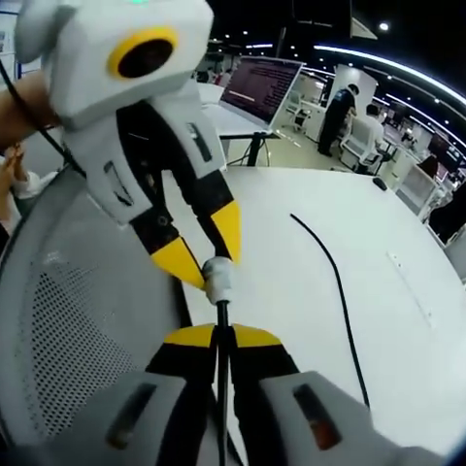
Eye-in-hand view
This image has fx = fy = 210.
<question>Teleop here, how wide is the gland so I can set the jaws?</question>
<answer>0.6 inches.</answer>
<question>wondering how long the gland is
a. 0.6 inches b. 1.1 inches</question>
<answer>b</answer>
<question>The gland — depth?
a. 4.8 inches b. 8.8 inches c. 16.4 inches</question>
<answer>a</answer>
